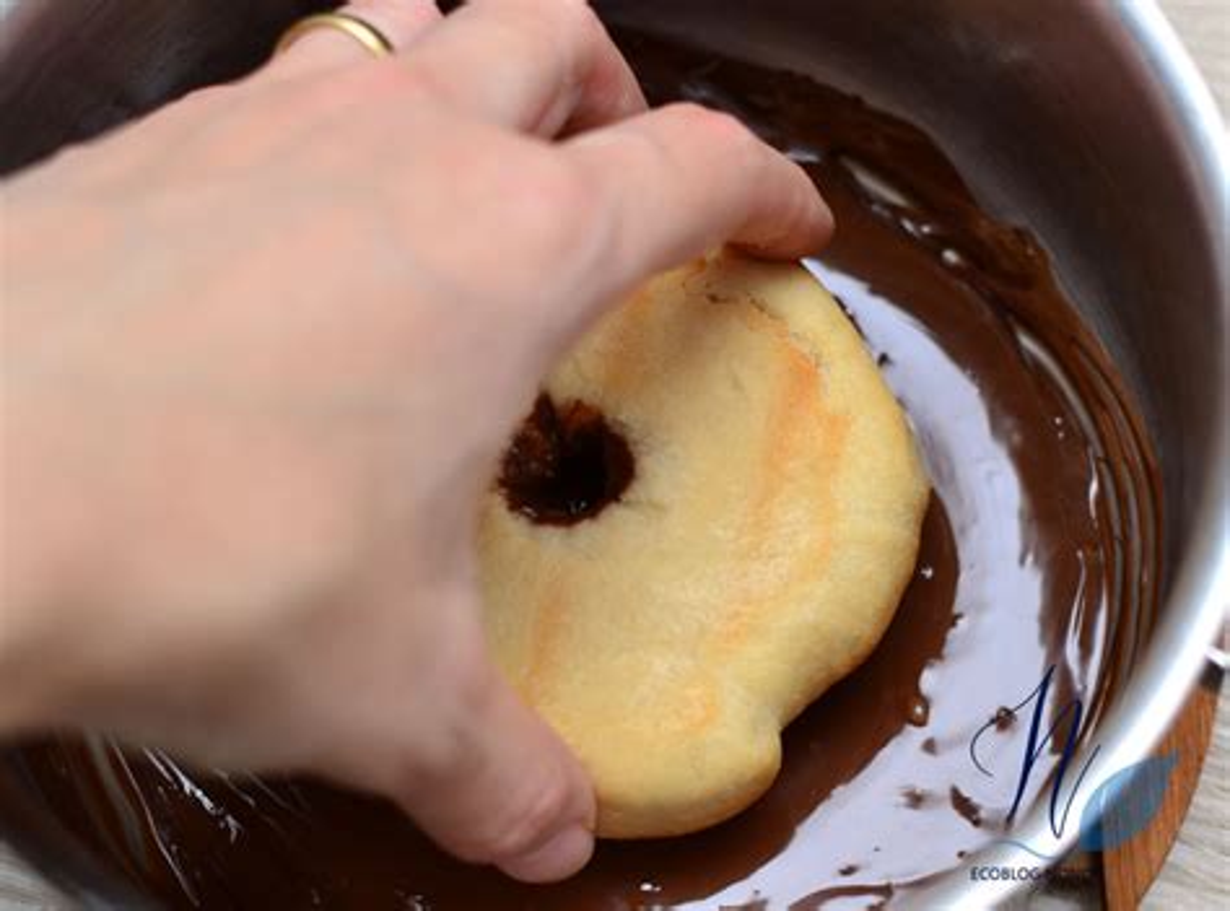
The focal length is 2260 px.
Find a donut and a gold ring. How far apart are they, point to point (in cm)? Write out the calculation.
Donut: at (696, 538), depth ≈ 36.1 cm
Gold ring: at (338, 24), depth ≈ 33.9 cm
Gap in the image plane ≈ 9.5 cm
Depth gap = 36.1 − 33.9 = 2.2 cm
Straight-line distance = √(gap in the image plane² + depth gap²) = √(9.5² + 2.2²) = 9.8 cm
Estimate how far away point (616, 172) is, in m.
0.30
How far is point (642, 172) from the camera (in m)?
0.30
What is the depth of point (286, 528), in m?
0.26
